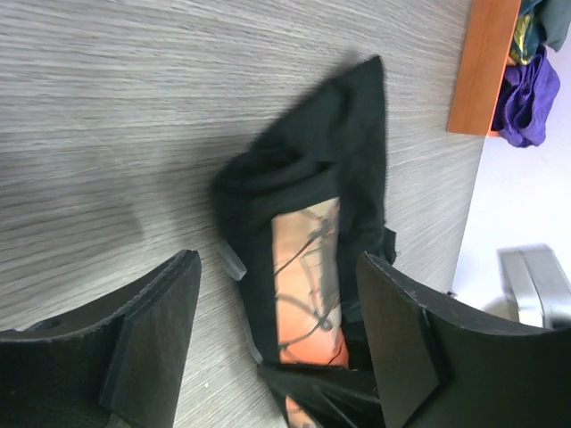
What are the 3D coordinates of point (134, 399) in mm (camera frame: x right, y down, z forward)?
(-36, 44, 83)

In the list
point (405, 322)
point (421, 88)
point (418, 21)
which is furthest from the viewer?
point (421, 88)

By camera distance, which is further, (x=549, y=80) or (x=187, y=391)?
(x=549, y=80)

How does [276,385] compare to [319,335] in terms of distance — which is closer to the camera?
[319,335]

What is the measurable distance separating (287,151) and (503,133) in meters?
0.386

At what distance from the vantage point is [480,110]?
41.0 centimetres

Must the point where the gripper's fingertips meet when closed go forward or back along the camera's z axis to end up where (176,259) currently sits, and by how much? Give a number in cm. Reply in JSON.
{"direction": "back", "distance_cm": 2.0}

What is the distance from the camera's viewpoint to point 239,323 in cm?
22.6

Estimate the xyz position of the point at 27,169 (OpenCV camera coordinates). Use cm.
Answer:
(-8.9, -1.6, 11.9)

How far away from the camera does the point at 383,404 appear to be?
0.370ft

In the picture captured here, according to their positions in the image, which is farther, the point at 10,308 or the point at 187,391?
the point at 187,391

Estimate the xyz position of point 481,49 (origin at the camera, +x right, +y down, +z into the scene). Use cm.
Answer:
(22.5, -19.2, 39.9)

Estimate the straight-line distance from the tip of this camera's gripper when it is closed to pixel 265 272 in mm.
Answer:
30

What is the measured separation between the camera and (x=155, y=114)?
148mm

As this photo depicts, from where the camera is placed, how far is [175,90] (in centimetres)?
15.2

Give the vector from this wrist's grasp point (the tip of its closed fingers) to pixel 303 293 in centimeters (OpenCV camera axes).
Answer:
(1.2, 2.2, 3.0)

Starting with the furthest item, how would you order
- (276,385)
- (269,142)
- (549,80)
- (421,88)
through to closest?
(549,80) > (421,88) > (276,385) > (269,142)

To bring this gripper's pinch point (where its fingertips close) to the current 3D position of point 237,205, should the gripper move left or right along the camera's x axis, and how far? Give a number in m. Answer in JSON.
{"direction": "left", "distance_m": 0.021}

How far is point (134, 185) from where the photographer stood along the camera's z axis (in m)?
0.149

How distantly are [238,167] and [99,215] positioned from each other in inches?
2.81

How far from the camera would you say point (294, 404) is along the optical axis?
9.03 inches

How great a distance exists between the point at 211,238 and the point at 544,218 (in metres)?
0.643

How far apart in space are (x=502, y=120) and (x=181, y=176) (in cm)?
43.1

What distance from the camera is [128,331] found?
0.260 ft

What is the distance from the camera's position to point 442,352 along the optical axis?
0.071 metres

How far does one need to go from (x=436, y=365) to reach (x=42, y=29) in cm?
15.0

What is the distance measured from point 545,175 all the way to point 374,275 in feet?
2.074
